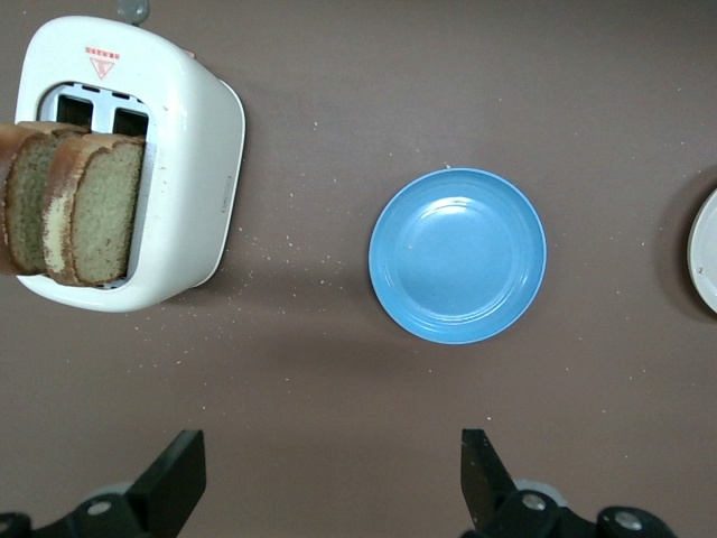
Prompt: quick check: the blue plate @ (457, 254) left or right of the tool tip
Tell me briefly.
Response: Confirmed: right.

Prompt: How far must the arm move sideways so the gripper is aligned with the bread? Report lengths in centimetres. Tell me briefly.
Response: 16.5 cm to the left.

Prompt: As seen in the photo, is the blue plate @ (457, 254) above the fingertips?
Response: Yes.

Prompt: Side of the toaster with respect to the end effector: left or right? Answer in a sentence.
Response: That's left.

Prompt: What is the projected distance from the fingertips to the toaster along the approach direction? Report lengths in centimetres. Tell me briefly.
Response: 17.7 cm in the pointing direction.

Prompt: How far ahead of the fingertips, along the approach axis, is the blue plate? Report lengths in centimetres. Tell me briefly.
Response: Looks like 34.2 cm.

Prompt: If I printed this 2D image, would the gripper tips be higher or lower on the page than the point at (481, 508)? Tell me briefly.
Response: In the 2D image, the gripper tips appear higher than the point at (481, 508).

